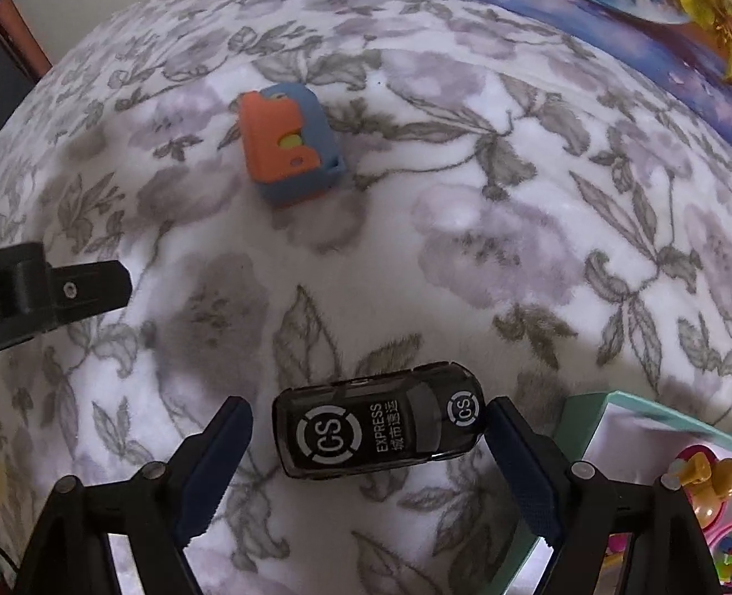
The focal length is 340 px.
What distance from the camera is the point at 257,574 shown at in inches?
3.95

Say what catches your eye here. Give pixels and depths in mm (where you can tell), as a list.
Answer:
- black toy car (379, 424): 98 mm
- flowered blanket (471, 226): 138 mm
- orange-and-blue toy block (288, 148): 135 mm
- teal-rimmed white tray (655, 410)

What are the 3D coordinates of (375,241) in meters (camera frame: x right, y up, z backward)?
(0.004, 0.023, -0.139)

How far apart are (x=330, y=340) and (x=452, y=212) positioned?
0.074 meters

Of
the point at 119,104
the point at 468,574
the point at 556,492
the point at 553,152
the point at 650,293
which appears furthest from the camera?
the point at 119,104

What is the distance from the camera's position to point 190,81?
195mm

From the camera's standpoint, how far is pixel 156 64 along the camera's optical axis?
216 mm

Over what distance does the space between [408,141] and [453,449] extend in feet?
0.447

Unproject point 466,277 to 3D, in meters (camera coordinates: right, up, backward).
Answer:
(0.040, 0.008, -0.132)

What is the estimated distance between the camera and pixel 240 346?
131mm

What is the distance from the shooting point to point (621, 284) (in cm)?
12.5

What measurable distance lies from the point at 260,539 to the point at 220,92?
0.243 metres

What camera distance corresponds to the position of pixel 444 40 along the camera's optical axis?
0.603 feet

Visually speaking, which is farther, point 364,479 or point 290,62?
point 290,62

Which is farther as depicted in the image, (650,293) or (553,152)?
(553,152)

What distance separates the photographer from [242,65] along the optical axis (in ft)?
0.556

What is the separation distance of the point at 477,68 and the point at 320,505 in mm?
228

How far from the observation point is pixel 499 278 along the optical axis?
0.130 meters
